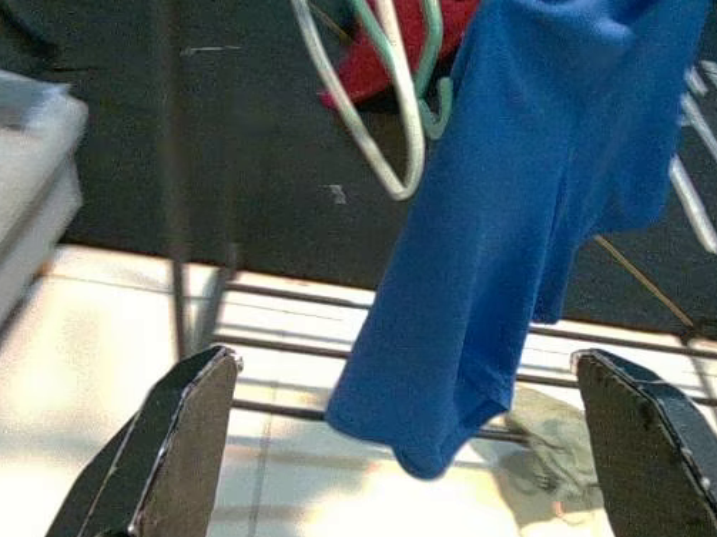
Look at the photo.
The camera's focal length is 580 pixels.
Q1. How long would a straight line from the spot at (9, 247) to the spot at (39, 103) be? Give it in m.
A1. Just about 0.215 m.

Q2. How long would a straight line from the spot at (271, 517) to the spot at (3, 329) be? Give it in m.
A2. Just about 0.515 m.

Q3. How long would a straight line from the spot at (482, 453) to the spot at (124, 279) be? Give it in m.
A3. Just about 0.689 m.

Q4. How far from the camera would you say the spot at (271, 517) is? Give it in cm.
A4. Maybe 81.8 cm.

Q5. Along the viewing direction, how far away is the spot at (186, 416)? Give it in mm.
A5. Its depth is about 83 mm.

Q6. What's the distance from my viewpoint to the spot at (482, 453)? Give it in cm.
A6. 95.3 cm, roughly.

